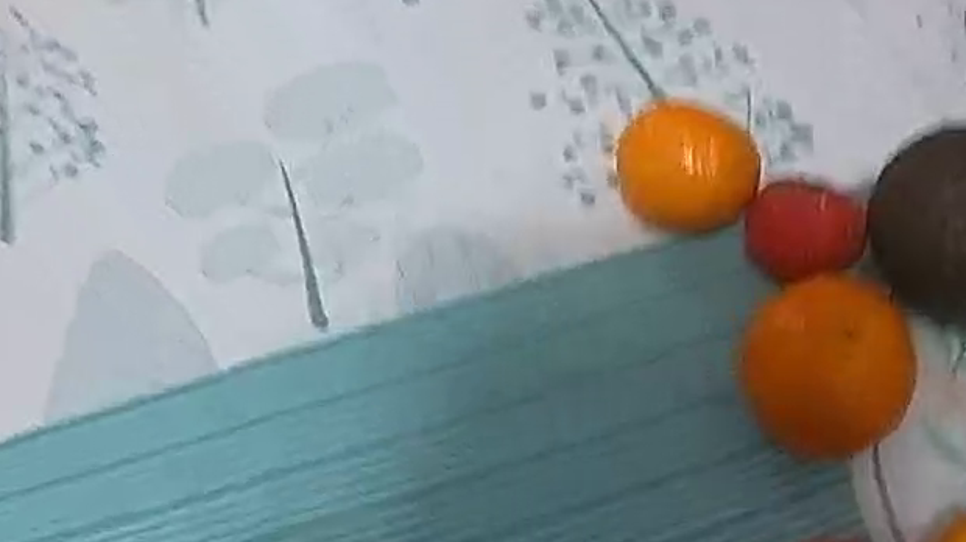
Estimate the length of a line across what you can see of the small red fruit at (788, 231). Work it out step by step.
True size ≈ 3.3 cm
Edges: (743, 231), (865, 231)
Apparent size = 865 − 743 = 122 px
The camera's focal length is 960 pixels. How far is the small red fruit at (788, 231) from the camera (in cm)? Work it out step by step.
Depth = focal length × true size / apparent size = 960 × 3.3 / 122 = 26.0 cm
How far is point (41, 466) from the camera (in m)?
0.249
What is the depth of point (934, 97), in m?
0.312
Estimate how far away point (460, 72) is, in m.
0.320
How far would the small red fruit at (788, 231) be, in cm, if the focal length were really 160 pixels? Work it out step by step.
Depth = focal length × true size / apparent size = 160 × 3.3 / 122 = 4.3 cm
